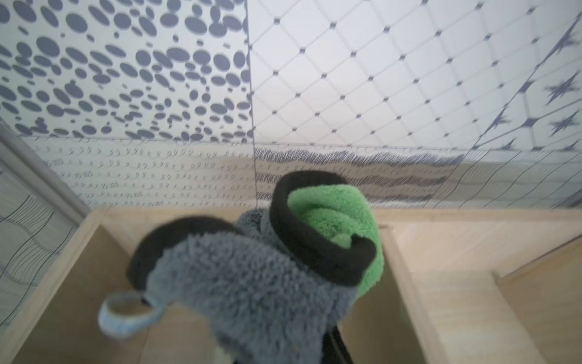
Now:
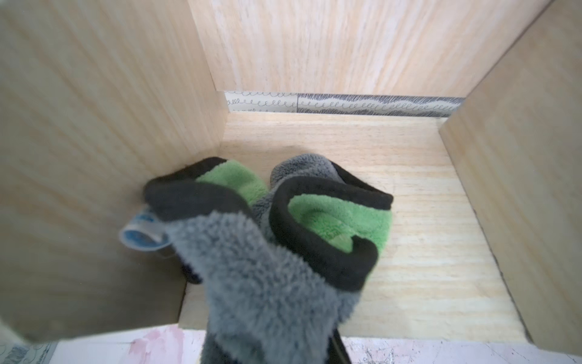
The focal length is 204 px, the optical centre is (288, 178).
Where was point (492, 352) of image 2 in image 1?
out of view
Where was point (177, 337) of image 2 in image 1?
out of view
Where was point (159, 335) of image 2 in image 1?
out of view
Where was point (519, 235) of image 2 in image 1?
out of view
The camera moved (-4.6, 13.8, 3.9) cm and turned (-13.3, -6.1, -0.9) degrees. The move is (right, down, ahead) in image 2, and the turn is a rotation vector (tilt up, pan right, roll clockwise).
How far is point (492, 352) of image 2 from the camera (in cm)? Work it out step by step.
In image 1: out of view, so can't triangulate
Estimated depth ≈ 30.2 cm
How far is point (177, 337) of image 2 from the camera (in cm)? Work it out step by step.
In image 1: out of view, so can't triangulate
Estimated depth ≈ 31.2 cm
